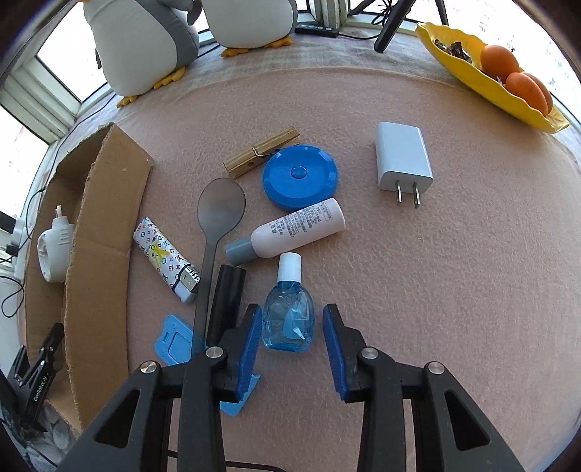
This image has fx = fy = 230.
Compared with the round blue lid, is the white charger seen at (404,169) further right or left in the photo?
Right
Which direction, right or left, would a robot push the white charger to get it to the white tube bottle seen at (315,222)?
Left
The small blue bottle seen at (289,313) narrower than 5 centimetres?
Yes
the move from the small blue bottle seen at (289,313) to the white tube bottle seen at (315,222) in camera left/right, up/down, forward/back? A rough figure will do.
Right by 1 centimetre, then up by 5 centimetres, then forward by 1 centimetre
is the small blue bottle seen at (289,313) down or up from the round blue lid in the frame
Down
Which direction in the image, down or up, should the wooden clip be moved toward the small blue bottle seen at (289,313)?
Down
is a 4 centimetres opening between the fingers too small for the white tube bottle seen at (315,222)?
No
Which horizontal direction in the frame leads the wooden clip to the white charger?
Right
